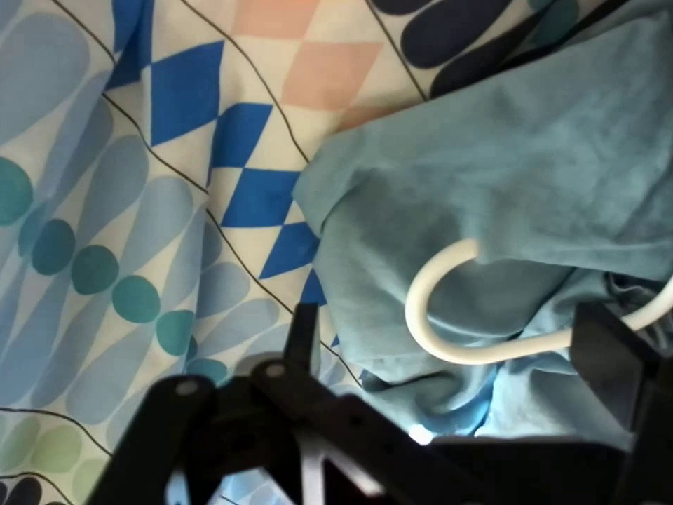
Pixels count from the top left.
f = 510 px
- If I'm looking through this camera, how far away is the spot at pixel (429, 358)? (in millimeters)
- 234 millimeters
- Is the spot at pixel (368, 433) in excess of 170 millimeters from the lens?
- no
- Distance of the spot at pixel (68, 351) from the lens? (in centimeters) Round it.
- 18 centimeters
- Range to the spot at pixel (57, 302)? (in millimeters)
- 170 millimeters
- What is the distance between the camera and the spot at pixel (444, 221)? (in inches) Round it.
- 7 inches
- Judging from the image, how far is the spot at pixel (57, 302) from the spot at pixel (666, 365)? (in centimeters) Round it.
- 17 centimeters
